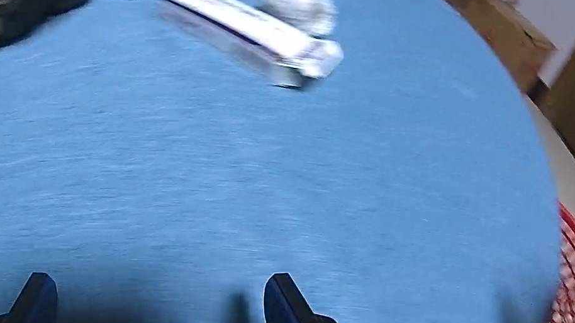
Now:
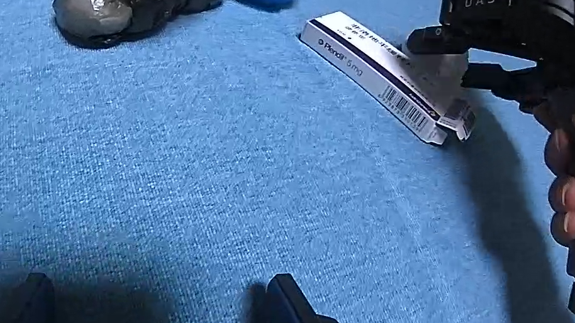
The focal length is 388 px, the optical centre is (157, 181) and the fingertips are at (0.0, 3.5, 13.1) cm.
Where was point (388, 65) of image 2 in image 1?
[235, 24]
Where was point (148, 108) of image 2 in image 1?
[12, 97]
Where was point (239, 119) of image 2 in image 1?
[84, 93]
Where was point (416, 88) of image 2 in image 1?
[261, 40]
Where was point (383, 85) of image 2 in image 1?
[228, 42]
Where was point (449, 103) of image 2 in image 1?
[301, 46]
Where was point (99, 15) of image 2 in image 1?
out of view
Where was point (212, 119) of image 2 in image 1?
[61, 97]
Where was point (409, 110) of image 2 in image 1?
[255, 59]
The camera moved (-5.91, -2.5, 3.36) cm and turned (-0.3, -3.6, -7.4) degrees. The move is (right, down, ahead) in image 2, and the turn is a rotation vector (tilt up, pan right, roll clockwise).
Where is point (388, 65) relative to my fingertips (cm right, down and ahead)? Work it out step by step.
Same point in image 1: (235, 24)
Lens distortion: too large to triangulate
Depth by eye ≈ 19.4 cm
Right of the camera ≈ 13.8 cm
Down from the camera ≈ -7.0 cm
From the fingertips = (right, down, depth) - fingertips = (13.8, -7.0, 19.4) - (0.0, 3.5, 13.1) = (13.8, -10.5, 6.3) cm
Between the fingers? no
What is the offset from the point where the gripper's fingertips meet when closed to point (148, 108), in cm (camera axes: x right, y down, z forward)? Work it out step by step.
Same point in image 1: (12, 97)
Lens distortion: too large to triangulate
Depth by eye ≈ 17.8 cm
Right of the camera = (x - centre x) · depth / focal length = (148 - 157) · 17.8 / 388 = -0.4 cm
Down from the camera = (y - centre y) · depth / focal length = (108 - 181) · 17.8 / 388 = -3.3 cm
From the fingertips = (right, down, depth) - fingertips = (-0.4, -3.3, 17.8) - (0.0, 3.5, 13.1) = (-0.4, -6.8, 4.7) cm
Between the fingers? no
